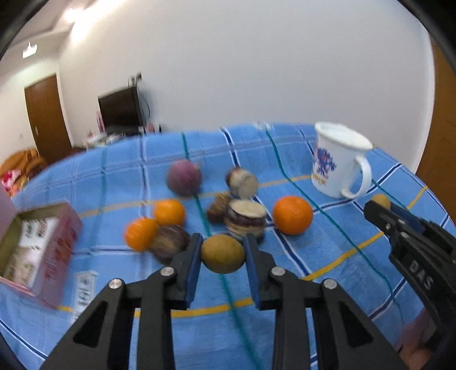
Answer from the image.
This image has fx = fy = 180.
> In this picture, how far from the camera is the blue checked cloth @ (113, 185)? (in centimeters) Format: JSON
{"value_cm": 25.3}
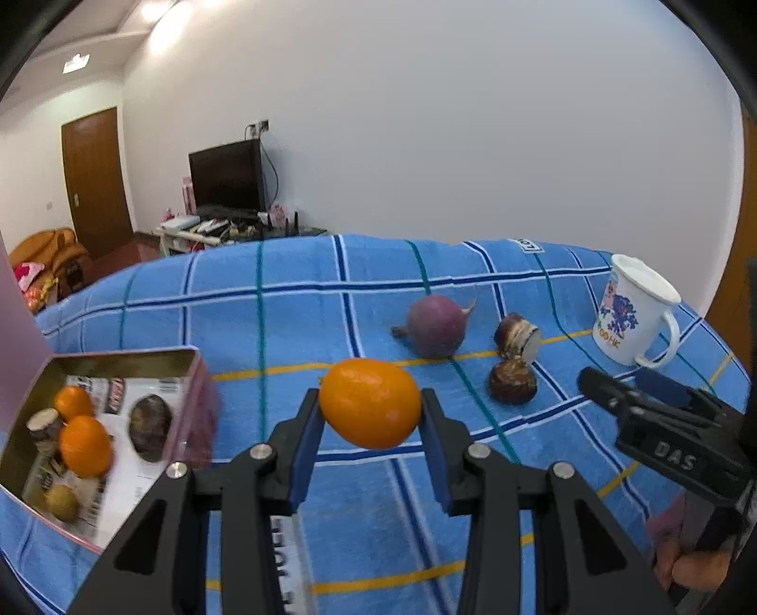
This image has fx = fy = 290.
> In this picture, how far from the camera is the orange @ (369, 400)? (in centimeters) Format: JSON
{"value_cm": 9.5}
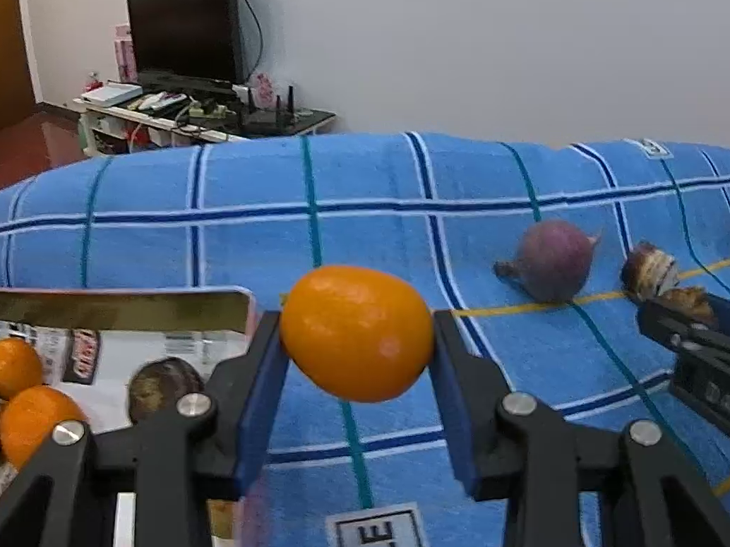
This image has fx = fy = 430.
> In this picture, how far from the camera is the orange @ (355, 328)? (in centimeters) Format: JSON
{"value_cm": 9.4}
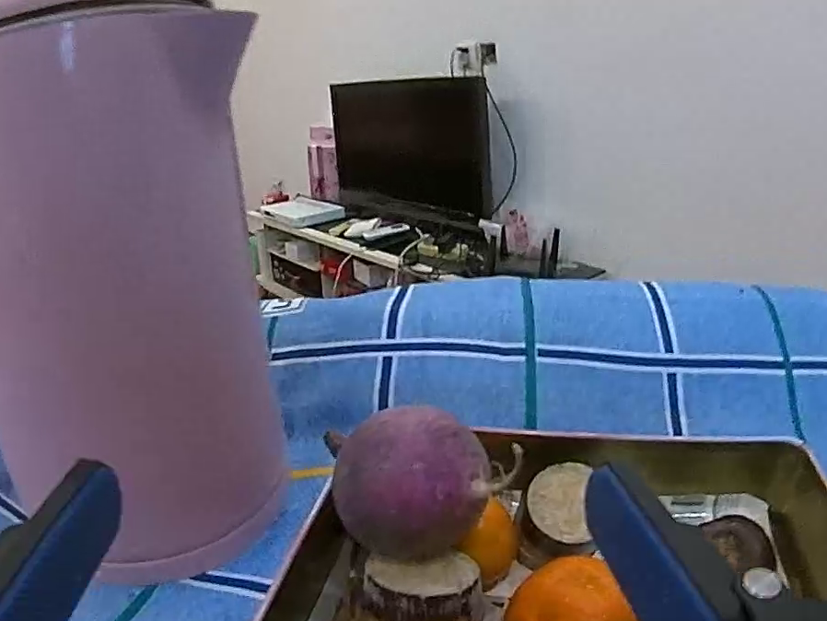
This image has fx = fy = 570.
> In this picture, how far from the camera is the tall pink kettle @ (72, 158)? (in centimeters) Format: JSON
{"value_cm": 15.4}
